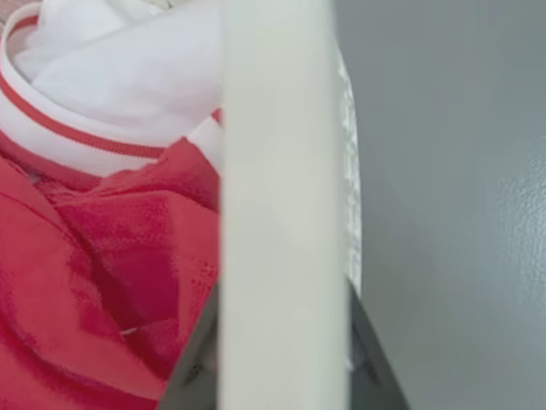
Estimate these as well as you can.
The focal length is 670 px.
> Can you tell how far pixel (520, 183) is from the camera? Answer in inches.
Roughly 12.4 in.
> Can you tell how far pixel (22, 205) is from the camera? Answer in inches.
Roughly 7.4 in.
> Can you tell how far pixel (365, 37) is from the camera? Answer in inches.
Roughly 12.9 in.
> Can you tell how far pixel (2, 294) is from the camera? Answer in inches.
Roughly 7.1 in.
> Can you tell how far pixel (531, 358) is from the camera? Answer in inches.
Roughly 12.4 in.
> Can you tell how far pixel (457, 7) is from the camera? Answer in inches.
Roughly 12.7 in.
